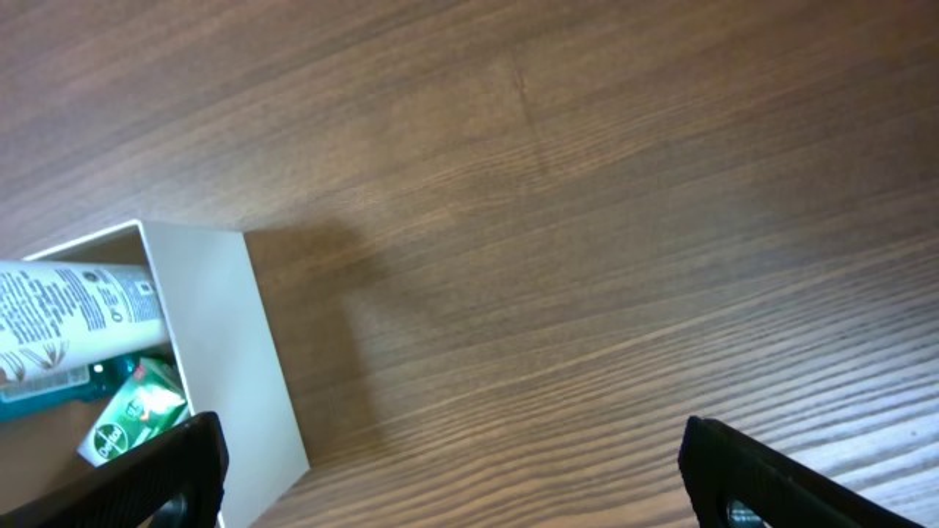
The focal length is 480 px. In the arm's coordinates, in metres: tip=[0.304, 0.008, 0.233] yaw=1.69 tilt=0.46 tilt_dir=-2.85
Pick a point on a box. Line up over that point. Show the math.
Box: pixel (197, 261)
Spot straight below the gripper: (496, 321)
Offset right in the image ≈ -0.187 m
Offset up in the image ≈ 0.039 m
Image right, in the arm's axes = (cos(yaw), sin(yaw)) = (cos(1.69), sin(1.69)) = (-0.119, 0.993)
Image up, in the arm's axes = (-sin(yaw), cos(yaw)) = (-0.993, -0.119)
Move = offset right · image right + offset up · image up = -0.187 · (-0.119, 0.993) + 0.039 · (-0.993, -0.119) = (-0.016, -0.190) m
Target = tip + move = (0.304, 0.008) + (-0.016, -0.190) = (0.288, -0.182) m
Length of the move = √((-0.016)² + (-0.190)²) = 0.191 m
Already lined up (within 0.02 m)? 0.191 ≥ 0.02, so no
